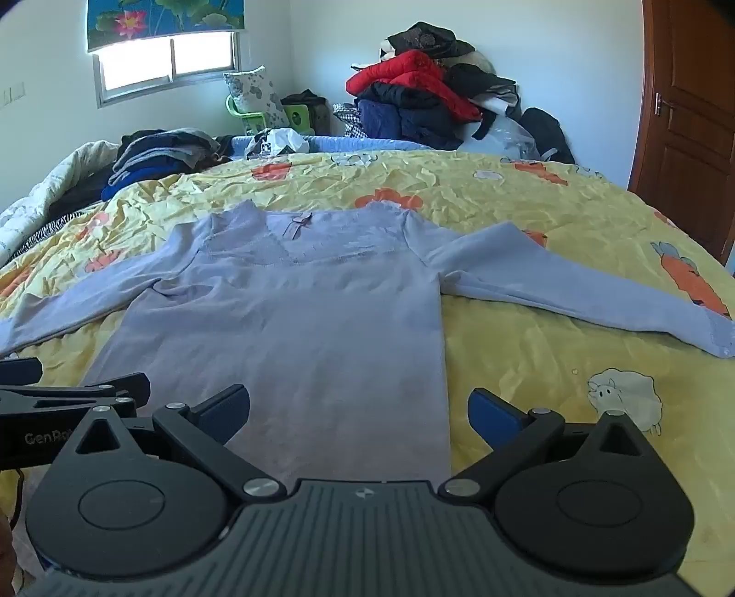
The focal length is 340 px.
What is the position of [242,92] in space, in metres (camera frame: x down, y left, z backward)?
(-1.367, 0.765, -1.780)

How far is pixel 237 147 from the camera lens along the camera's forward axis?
3.577 feet

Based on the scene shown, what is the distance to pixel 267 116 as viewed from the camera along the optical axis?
189.3cm

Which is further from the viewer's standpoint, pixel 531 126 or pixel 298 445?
pixel 531 126

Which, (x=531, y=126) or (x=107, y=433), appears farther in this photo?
(x=531, y=126)

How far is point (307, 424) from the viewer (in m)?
0.19

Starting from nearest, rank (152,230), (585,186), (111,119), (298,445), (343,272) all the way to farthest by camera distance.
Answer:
(298,445), (343,272), (152,230), (585,186), (111,119)

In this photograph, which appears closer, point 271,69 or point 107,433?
point 107,433

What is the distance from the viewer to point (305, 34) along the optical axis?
2122 millimetres

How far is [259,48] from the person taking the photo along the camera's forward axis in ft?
6.69

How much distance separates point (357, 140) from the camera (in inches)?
33.48

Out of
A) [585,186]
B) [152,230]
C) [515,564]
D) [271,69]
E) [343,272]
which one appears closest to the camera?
[515,564]

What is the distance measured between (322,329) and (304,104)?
8.081 ft

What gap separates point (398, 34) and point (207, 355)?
6.487ft

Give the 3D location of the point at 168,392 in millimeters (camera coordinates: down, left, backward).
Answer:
(61, 139, -212)

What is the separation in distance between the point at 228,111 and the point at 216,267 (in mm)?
2061

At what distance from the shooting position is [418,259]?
13.24 inches

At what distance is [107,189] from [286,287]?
0.77 metres

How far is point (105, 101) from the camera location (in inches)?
52.39

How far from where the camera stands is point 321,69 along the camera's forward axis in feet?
7.34

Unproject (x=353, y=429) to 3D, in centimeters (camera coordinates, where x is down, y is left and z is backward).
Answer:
(7.1, 0.5, -19.1)

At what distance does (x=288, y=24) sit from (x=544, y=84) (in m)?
2.10

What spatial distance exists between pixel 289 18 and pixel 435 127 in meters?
1.99
